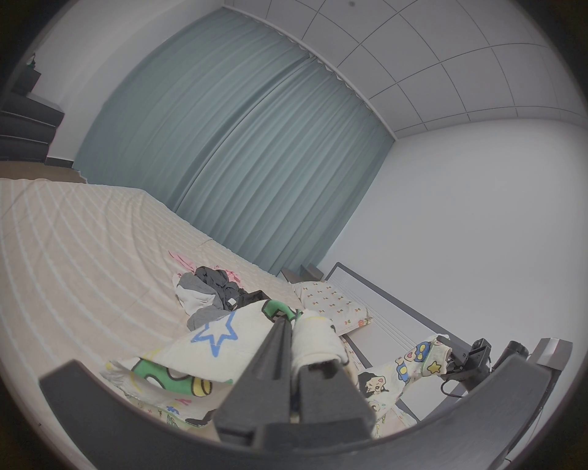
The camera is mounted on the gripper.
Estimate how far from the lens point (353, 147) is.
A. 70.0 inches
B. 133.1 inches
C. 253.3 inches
A
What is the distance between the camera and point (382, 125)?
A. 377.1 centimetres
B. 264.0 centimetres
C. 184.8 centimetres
C
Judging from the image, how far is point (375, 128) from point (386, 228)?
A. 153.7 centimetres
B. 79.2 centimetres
A
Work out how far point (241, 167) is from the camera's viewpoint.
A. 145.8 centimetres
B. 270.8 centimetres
A
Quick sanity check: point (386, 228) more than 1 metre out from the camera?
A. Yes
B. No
A
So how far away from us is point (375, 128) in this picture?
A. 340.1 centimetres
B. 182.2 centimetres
B
